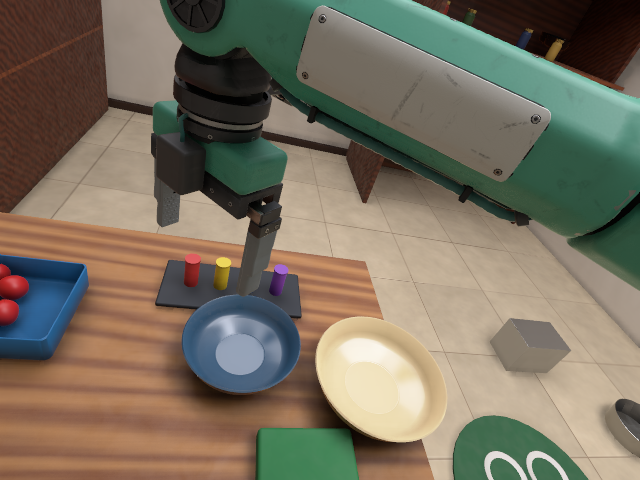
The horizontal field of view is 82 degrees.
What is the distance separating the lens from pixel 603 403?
1889mm

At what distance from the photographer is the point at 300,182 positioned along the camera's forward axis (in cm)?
287.8

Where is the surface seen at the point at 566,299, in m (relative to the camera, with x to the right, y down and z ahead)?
(1.719, 0.415, 2.577)

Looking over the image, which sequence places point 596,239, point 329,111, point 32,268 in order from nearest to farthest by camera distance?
point 596,239 < point 329,111 < point 32,268

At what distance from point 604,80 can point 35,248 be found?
11.094 feet

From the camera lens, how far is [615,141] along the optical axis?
168 mm

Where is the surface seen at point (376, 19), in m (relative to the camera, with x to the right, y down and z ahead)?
(0.029, -0.112, 0.188)

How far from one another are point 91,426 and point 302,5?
55.6cm

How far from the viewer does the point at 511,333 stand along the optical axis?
1.883 metres

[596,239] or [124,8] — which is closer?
[596,239]

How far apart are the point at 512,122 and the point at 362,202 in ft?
8.968

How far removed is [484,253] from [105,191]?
2.591 meters

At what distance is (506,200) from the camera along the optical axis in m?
0.209

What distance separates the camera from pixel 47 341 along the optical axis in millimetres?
519

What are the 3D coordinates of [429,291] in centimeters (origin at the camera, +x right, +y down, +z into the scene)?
(66.1, 31.1, 223.2)

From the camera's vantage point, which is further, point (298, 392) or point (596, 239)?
point (298, 392)

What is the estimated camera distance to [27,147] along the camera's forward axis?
189.5 centimetres

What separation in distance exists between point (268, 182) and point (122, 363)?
45.2cm

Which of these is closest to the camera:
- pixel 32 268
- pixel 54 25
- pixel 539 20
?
pixel 32 268

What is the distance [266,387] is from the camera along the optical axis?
1.779ft

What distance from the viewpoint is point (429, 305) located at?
2.129 m

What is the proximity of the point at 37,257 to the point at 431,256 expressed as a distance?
2.270m

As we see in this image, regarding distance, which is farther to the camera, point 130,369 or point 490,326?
point 490,326
